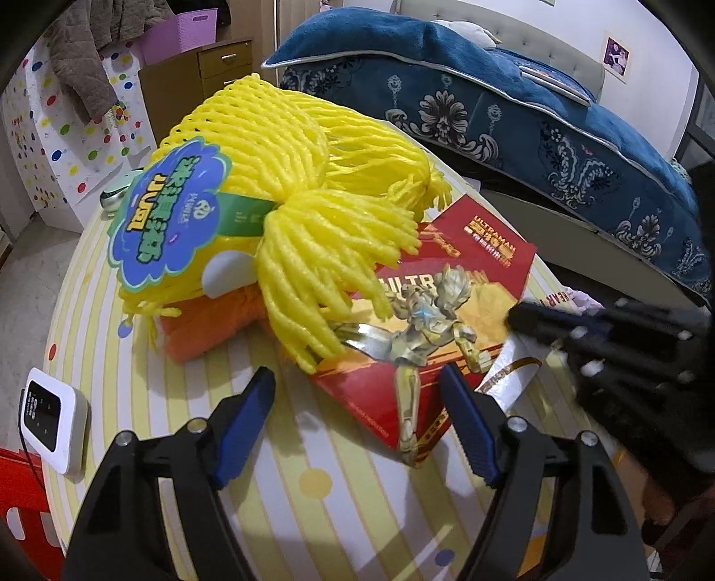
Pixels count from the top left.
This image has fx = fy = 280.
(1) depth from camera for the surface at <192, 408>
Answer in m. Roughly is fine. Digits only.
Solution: 0.11
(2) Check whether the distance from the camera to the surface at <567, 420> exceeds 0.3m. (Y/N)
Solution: N
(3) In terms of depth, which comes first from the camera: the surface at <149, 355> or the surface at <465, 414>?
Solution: surface at <465, 414>
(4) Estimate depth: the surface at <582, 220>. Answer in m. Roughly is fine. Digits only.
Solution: 0.47
